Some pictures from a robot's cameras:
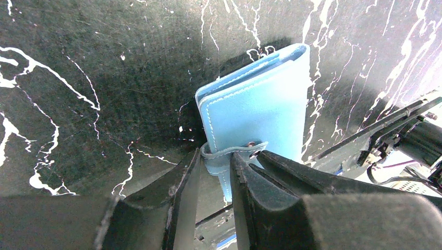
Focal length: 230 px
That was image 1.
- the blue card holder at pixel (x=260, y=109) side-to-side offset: right 2.8 centimetres
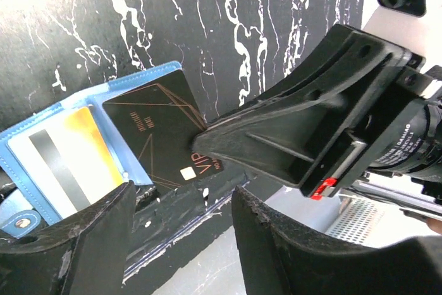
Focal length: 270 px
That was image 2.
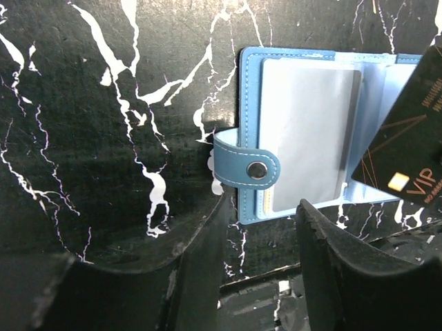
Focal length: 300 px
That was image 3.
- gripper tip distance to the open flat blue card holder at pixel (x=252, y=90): 5.9 centimetres
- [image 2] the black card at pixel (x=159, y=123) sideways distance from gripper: left 1.4 centimetres
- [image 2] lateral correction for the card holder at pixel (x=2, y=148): left
